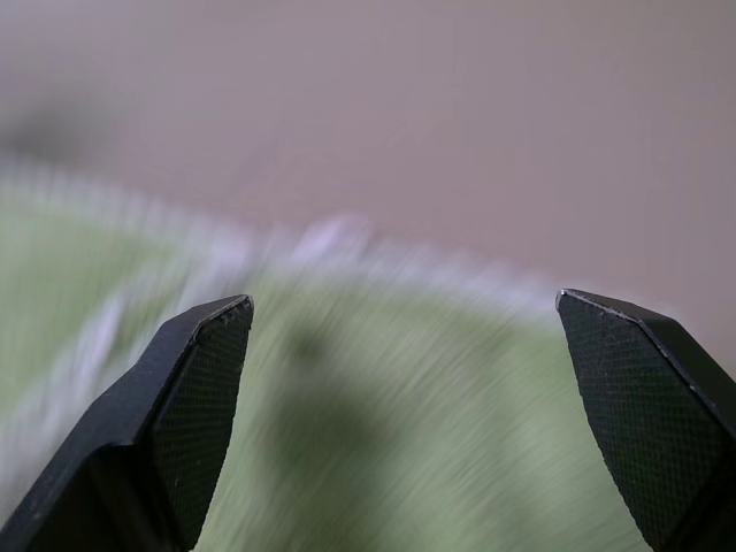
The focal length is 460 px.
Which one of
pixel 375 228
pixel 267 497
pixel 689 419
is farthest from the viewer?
pixel 375 228

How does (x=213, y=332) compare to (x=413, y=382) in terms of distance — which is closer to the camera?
(x=213, y=332)

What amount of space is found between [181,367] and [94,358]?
72 millimetres

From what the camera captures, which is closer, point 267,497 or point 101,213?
point 267,497

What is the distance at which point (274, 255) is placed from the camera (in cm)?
14.0

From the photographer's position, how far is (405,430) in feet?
0.35

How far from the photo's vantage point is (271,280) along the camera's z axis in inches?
5.27

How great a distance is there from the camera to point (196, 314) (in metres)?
0.08

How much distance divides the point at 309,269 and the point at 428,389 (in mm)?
50

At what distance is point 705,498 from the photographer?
0.06 metres

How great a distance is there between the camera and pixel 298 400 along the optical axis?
111mm

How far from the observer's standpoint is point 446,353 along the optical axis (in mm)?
116

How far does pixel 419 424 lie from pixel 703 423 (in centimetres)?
5.9

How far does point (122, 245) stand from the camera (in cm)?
14.8

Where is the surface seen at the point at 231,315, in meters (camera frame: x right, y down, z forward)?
(-0.026, 0.008, 0.090)

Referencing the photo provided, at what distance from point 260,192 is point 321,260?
0.04m

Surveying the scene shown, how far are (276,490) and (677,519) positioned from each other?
0.07 meters

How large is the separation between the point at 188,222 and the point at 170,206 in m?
0.01

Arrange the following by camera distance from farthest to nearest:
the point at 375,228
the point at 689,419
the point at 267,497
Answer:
the point at 375,228 > the point at 267,497 > the point at 689,419

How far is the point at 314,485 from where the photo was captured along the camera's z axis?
3.89 inches

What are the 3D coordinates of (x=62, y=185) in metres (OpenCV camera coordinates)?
(-0.115, -0.035, 0.173)

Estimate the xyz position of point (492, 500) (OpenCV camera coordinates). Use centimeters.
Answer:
(2.8, 4.8, 9.6)

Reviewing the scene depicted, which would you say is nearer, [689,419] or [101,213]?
[689,419]
